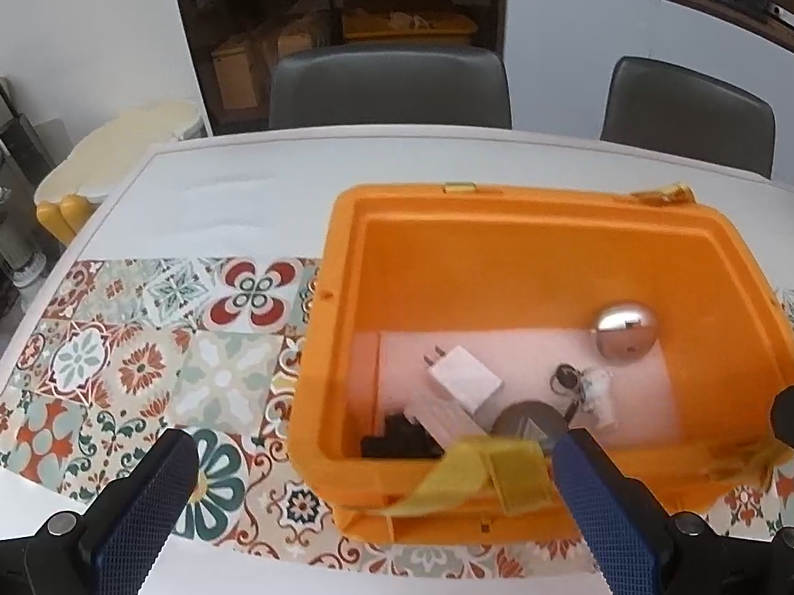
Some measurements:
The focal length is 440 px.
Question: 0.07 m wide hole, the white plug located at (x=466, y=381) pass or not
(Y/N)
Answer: Y

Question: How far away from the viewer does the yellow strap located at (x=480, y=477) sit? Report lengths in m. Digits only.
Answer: 0.150

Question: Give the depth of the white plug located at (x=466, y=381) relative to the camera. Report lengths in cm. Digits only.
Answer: 30.4

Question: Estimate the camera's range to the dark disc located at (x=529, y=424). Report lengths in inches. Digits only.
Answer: 10.7

